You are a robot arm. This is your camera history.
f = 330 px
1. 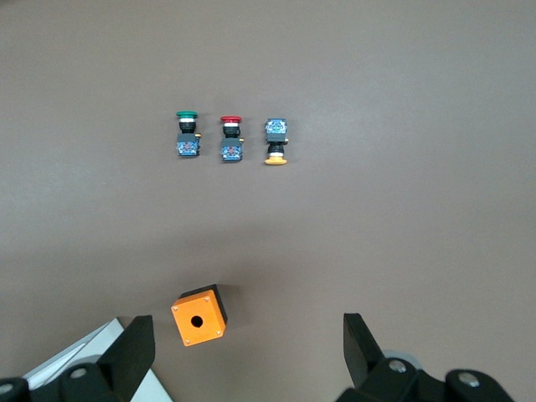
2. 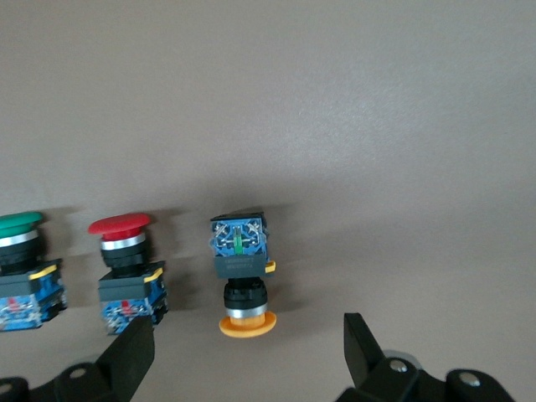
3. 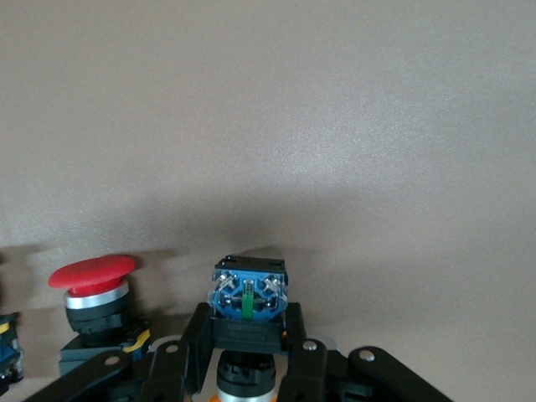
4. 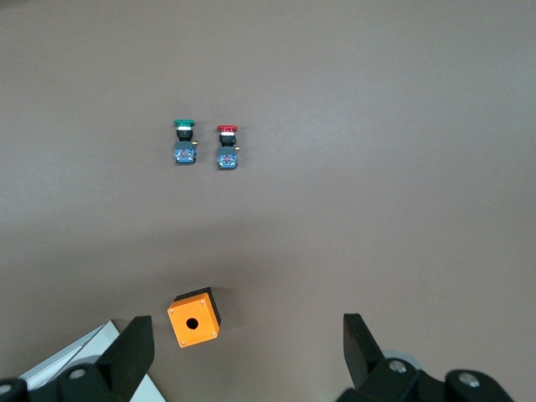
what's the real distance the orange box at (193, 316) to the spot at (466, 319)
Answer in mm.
Approx. 555 mm.
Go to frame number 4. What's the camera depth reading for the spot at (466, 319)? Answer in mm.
Approx. 667 mm.
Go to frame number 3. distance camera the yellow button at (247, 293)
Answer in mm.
Approx. 148 mm.
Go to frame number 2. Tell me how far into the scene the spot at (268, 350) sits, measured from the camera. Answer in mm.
Approx. 248 mm.
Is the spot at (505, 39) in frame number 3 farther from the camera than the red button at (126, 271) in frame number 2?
Nope.
